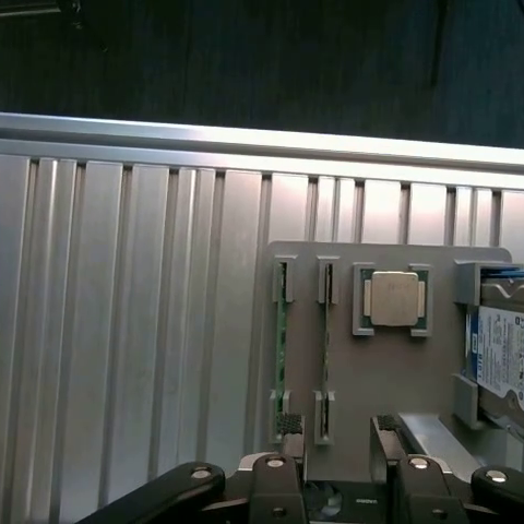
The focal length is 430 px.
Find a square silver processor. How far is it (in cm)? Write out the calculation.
Pixel: (394, 300)
Endpoints: (365, 298), (419, 298)
Size in the image = 419 - 365 = 54 px
Actual size ~ 4.4 cm
Distance from the camera = focal length * actual size / size in the image = 430 * 4.4 / 54 = 35.0 cm
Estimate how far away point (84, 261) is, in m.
0.363
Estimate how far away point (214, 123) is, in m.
1.220
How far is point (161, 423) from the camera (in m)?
0.359
